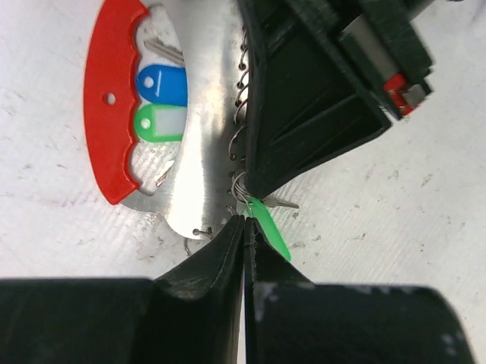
Operator: gripper needs to avoid the blue tag seen at (160, 80) — move left or right?
Robot: right
Operator: Toward which side of the frame must the blue tag seen at (160, 80) be moved to get to the green tag seen at (255, 207)? Say left or right.
Robot: right
Operator: Tell me if the blue tag seen at (160, 80) is up or down from the green tag seen at (255, 207) in this photo.
Robot: up
